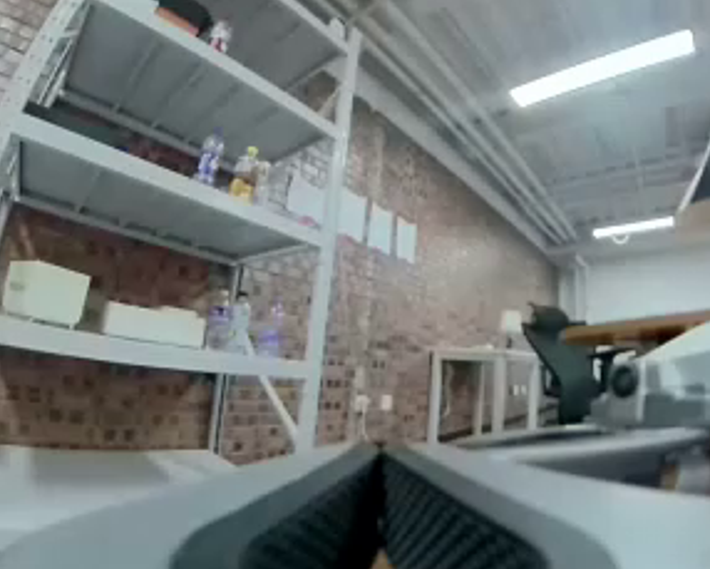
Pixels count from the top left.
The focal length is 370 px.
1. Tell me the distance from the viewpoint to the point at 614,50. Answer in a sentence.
The distance from the camera to the point at 614,50 is 5.7 feet.
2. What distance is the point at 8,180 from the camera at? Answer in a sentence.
The picture puts the point at 8,180 at a depth of 2.8 feet.
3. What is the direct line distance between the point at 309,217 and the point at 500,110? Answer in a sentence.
The straight-line distance between the point at 309,217 and the point at 500,110 is 8.0 feet.
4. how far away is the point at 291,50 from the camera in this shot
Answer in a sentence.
Along the camera's viewing axis, the point at 291,50 is 4.5 feet out.
